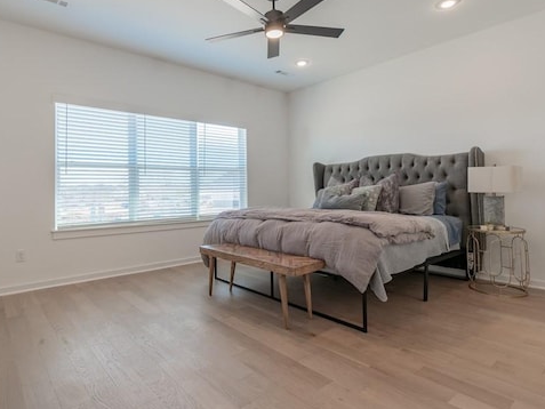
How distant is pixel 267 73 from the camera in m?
4.88

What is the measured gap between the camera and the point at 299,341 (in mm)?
2241

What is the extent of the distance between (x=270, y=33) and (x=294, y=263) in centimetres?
189

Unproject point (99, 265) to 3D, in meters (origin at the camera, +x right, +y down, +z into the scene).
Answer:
(-2.00, 0.70, 3.68)

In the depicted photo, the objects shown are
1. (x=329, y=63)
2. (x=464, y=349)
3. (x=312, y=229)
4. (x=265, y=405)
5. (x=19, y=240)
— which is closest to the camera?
(x=265, y=405)

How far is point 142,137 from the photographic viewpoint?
4056 mm

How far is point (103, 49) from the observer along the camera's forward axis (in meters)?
3.66

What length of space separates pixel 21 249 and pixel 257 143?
360 cm

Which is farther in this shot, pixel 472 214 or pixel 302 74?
pixel 302 74

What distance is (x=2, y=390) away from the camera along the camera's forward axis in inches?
62.1

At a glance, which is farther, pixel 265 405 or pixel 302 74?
pixel 302 74

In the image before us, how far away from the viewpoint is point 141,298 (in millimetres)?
3003

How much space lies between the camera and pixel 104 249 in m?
3.72

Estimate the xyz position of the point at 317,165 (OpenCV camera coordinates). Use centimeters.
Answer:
(67, -62, 523)

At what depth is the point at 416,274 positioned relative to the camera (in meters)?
4.08

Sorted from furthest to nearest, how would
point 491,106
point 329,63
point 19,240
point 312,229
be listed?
point 329,63, point 491,106, point 19,240, point 312,229

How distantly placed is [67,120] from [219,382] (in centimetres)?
321

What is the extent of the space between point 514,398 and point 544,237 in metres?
2.49

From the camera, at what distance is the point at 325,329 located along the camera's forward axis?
2443 millimetres

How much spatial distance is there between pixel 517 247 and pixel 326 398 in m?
3.10

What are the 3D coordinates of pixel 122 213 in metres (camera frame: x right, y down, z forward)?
(-1.85, 0.10, 3.91)

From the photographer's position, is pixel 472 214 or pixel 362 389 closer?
pixel 362 389

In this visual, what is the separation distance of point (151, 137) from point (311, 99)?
2.78m
